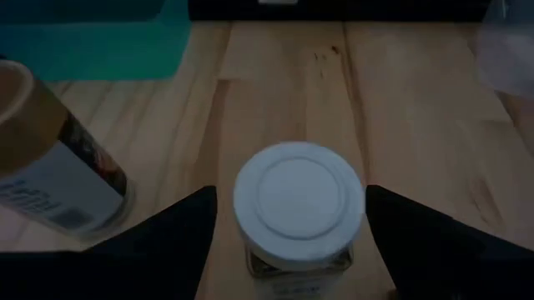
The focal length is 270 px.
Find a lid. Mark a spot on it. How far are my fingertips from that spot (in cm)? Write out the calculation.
Where the fingertips would meet: pixel (293, 199), depth ≈ 11.0 cm
Lid: pixel (299, 196), depth ≈ 9.2 cm
Forward = object depth − fingertip depth = 9.2 − 11.0 = -1.8 cm
Right of the fingertips ≈ 0.0 cm
Down from the fingertips ≈ -0.4 cm
Distance = √(forward² + right² + down²) = √((-1.8)² + 0.0² + (-0.4)²) = 1.8 cm
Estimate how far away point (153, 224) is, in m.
0.071
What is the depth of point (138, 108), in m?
0.271
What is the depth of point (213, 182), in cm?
21.9
